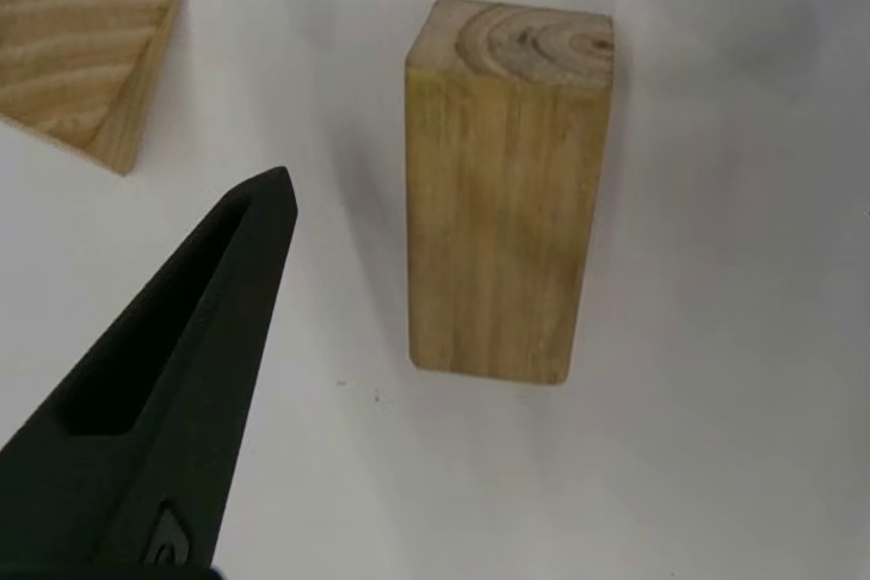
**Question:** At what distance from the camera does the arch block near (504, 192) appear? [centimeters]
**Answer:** About 11.5 cm.

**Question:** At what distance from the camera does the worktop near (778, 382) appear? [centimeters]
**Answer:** About 17.8 cm.

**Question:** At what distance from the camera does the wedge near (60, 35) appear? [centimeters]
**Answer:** About 12.4 cm.

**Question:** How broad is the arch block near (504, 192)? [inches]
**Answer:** About 1.1 in.

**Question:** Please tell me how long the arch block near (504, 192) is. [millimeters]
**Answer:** About 64 mm.

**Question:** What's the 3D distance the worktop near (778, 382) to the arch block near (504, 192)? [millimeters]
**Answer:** About 97 mm.

